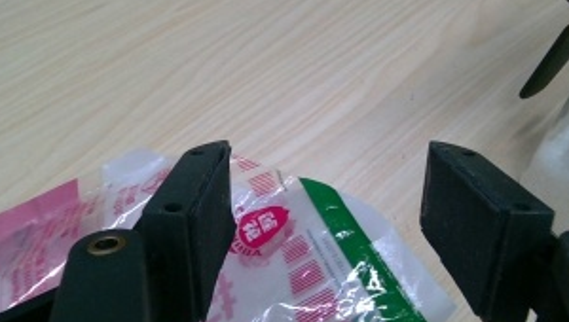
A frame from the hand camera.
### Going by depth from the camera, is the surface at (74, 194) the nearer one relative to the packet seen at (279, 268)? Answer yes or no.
no

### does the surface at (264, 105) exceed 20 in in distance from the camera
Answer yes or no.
no

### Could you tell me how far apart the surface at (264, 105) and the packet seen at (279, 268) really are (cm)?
roughly 12.7 cm

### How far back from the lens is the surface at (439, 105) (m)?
roughly 0.244 m

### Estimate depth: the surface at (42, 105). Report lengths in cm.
roughly 28.2 cm

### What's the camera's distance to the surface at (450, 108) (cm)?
roughly 24.1 cm

